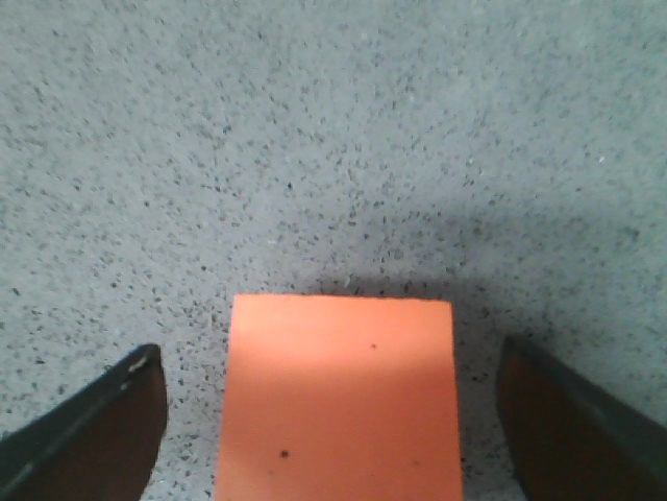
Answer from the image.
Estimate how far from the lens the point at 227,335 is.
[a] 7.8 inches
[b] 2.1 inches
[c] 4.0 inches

a

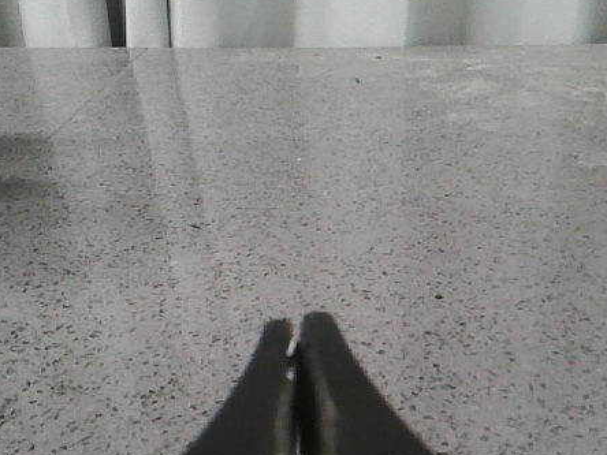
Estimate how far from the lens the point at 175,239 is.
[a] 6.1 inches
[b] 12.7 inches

b

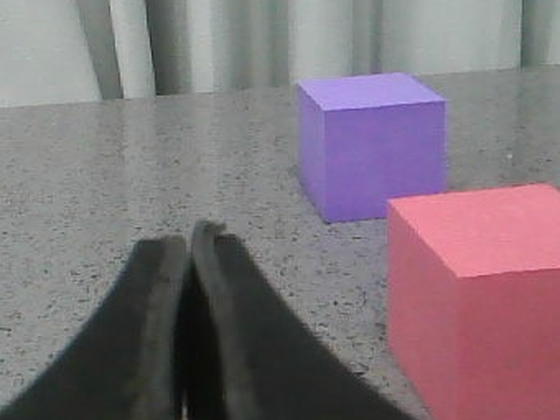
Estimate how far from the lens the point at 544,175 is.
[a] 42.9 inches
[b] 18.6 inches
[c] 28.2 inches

b

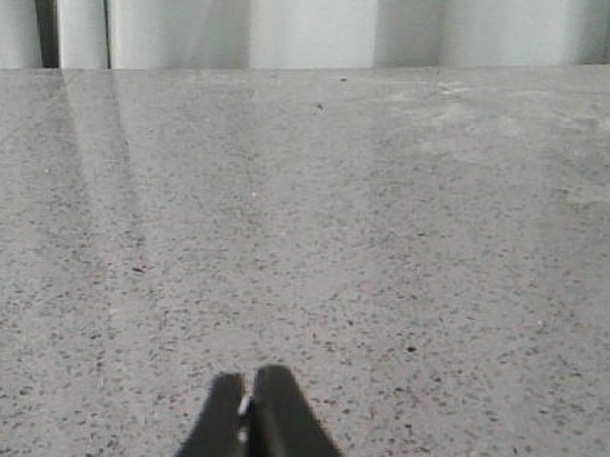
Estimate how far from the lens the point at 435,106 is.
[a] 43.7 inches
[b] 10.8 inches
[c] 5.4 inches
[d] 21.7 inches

d

